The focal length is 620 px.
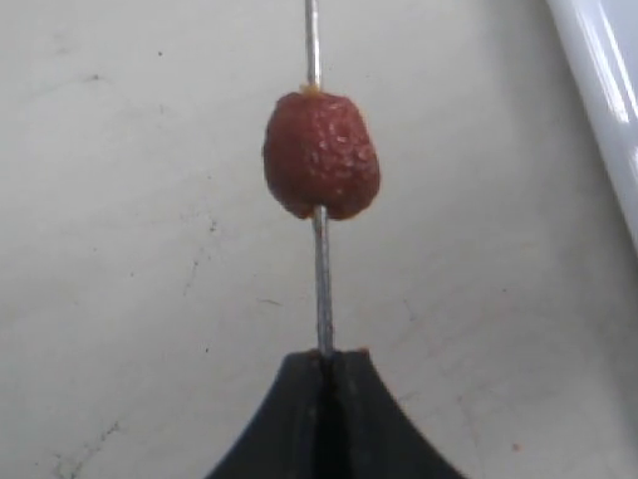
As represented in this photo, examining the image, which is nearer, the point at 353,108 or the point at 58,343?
the point at 353,108

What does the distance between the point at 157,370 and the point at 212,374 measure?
18mm

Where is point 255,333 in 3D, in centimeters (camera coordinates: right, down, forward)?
(-2.0, 3.0, 19.9)

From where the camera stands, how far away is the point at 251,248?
200 mm

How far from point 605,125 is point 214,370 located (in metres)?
0.147

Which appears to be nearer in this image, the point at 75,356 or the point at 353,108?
the point at 353,108

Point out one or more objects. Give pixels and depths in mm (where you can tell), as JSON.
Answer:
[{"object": "threaded date", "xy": [322, 154], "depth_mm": 109}, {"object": "metal skewer", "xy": [322, 274]}]

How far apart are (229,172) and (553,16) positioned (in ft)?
0.377

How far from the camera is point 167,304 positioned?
0.652ft

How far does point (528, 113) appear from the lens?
0.202 metres

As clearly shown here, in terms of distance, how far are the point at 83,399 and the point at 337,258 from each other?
92 millimetres

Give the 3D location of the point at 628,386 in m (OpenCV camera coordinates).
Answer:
(0.100, 0.047, 0.202)

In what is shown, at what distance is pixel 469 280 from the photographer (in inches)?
7.92

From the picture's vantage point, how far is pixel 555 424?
7.92 inches

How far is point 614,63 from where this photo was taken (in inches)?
7.92

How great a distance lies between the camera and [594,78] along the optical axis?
19.8cm

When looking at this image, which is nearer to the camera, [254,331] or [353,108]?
[353,108]

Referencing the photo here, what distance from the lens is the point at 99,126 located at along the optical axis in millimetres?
199
